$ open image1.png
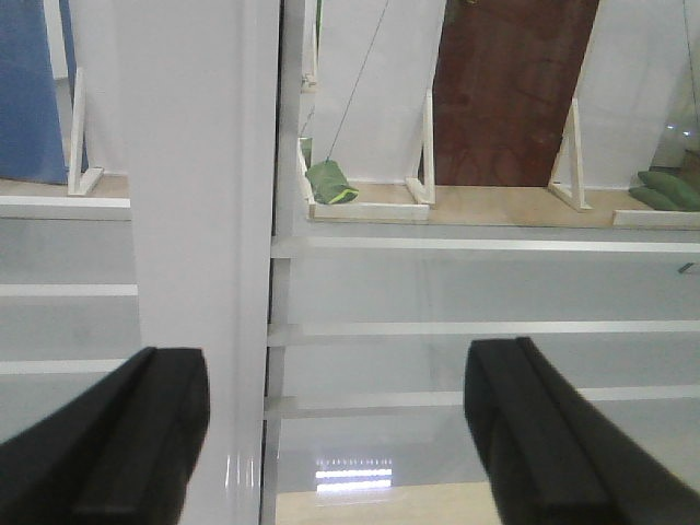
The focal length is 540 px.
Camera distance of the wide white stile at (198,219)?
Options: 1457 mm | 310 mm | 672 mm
310 mm
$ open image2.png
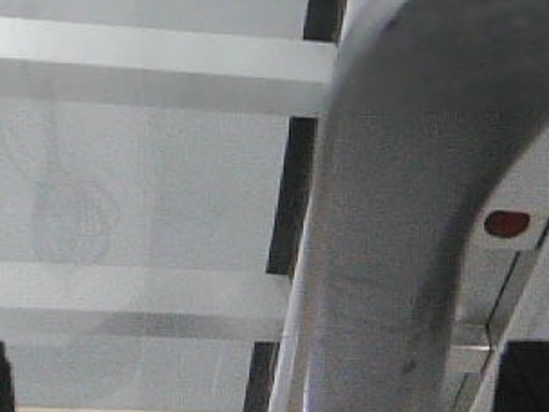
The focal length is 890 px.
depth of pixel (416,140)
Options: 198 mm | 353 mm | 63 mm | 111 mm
111 mm
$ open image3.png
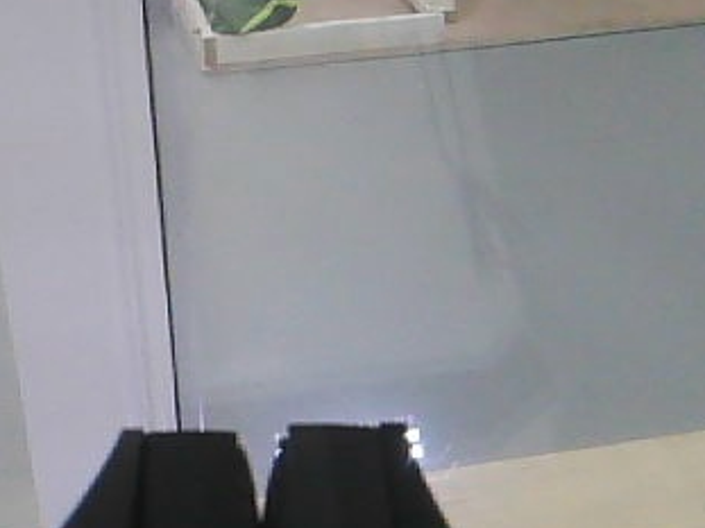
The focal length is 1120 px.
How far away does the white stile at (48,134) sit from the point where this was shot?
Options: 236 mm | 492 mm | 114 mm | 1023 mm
492 mm
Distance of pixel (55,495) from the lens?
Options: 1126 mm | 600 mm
600 mm
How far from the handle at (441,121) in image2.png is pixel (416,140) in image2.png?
4 mm.
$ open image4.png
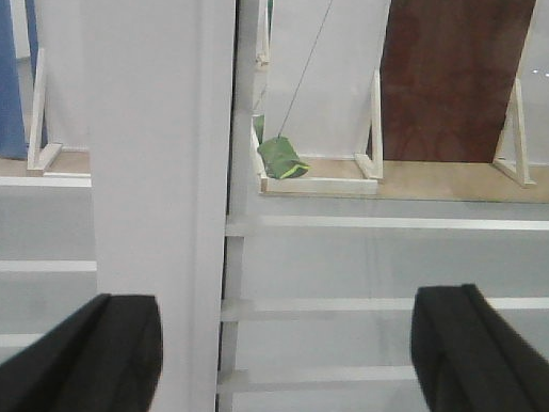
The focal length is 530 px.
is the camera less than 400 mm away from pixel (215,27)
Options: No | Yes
Yes
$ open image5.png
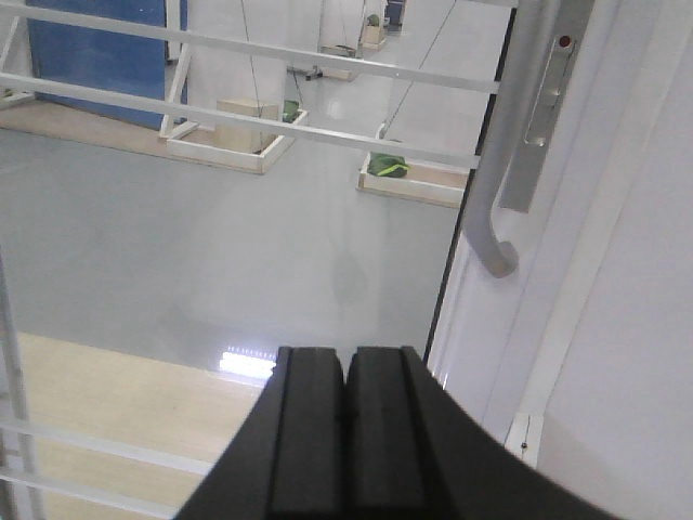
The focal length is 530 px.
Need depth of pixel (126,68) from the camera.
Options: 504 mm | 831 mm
504 mm
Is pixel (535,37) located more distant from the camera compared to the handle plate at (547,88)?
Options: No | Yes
No
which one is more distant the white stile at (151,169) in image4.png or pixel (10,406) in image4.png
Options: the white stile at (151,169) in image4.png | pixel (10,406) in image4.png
the white stile at (151,169) in image4.png
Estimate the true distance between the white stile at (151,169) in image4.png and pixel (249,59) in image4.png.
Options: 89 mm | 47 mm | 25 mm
89 mm
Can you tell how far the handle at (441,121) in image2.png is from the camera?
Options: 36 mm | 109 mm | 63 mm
109 mm
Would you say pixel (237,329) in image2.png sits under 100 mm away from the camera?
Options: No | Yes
No
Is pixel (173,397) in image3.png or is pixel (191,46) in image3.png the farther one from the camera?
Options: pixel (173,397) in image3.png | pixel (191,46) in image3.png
pixel (173,397) in image3.png
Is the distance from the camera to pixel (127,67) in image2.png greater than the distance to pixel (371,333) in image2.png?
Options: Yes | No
Yes
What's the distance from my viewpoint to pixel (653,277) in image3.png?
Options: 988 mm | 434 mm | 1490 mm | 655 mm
655 mm
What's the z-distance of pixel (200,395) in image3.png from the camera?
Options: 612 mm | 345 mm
612 mm
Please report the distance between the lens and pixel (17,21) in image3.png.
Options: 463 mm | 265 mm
463 mm
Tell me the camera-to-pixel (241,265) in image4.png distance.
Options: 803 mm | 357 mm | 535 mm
357 mm
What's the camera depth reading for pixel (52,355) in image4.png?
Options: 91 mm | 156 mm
91 mm
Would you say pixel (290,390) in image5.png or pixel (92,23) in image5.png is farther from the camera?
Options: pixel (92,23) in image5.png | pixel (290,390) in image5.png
pixel (92,23) in image5.png
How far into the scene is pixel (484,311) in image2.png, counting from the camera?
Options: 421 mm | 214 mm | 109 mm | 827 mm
214 mm
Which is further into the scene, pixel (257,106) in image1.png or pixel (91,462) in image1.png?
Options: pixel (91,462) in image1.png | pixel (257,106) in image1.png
pixel (257,106) in image1.png
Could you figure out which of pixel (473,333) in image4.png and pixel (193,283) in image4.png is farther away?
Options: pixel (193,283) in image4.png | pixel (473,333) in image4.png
pixel (193,283) in image4.png
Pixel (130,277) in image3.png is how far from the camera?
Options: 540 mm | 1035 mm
540 mm
